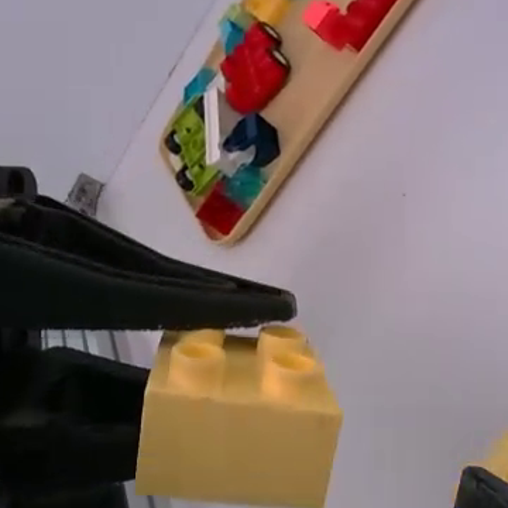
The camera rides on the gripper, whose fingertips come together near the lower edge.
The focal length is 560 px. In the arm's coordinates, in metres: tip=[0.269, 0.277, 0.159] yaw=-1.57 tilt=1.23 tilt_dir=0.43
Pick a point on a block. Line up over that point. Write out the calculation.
Block: pixel (240, 440)
Where the gripper would land: (231, 501)
Gap right in the image ≈ 0.008 m
Gap up in the image ≈ 0.008 m
Image right, in the arm's axes = (cos(yaw), sin(yaw)) = (cos(-1.57), sin(-1.57)) = (0.001, -1.000)
Image up, in the arm's axes = (-sin(yaw), cos(yaw)) = (1.000, 0.001)
Move = gap right × image right + gap up × image up = 0.008 × (0.001, -1.000) + 0.008 × (1.000, 0.001) = (0.008, -0.008) m
Goal = tip + move = (0.269, 0.277) + (0.008, -0.008) = (0.277, 0.269) m
Distance to move = √(0.008² + (-0.008)²) = 0.011 m
Lined up before moving (within 0.02 m)? 0.011 < 0.02, so yes
